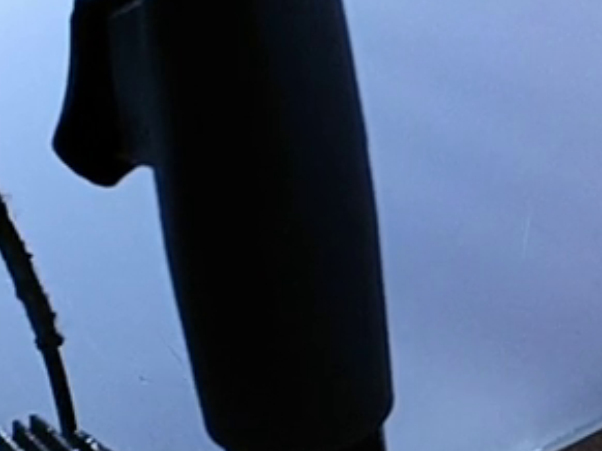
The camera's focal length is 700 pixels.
What depth does the camera see the spot at pixel (x=303, y=106) at? Roughly is fine.
About 63 millimetres from the camera.
Estimate, in the real 3D scene, the distance from the spot at pixel (x=567, y=406) to the spot at pixel (x=17, y=321). Roughly is fine.
Estimated: 546 millimetres.
Guess how far the spot at pixel (x=301, y=392) is from the lens. Roughly is fine.
It's 67 millimetres away.
How far back is the spot at pixel (x=567, y=406) relative to the spot at pixel (x=17, y=321), as seen by the camera? Roughly is fine.
175 millimetres farther.
